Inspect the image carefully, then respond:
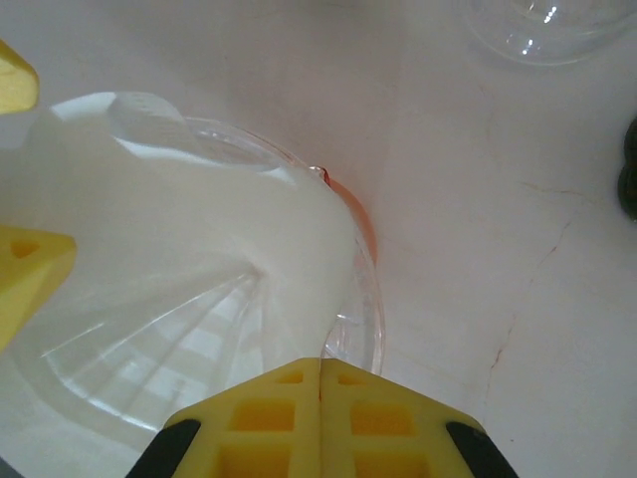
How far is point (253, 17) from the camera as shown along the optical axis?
25.3cm

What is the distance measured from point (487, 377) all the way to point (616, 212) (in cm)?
12.6

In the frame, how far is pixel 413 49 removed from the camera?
0.785 ft

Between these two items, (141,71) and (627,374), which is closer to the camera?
(627,374)

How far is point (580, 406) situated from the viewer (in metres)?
0.240

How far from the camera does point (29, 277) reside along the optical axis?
8.3 cm

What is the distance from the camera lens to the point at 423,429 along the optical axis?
0.201 feet

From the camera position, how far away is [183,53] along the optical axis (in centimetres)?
26.3

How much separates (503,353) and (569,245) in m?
0.077

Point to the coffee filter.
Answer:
[189, 219]

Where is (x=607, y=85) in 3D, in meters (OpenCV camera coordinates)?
(0.168, -0.089, 0.224)

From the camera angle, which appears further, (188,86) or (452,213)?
(188,86)

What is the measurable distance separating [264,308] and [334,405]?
83 mm

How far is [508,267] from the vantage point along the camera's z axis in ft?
0.789

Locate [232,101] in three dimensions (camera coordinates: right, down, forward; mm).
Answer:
(-56, -92, 260)

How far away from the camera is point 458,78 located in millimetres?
236

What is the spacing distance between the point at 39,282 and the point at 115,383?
0.073 meters
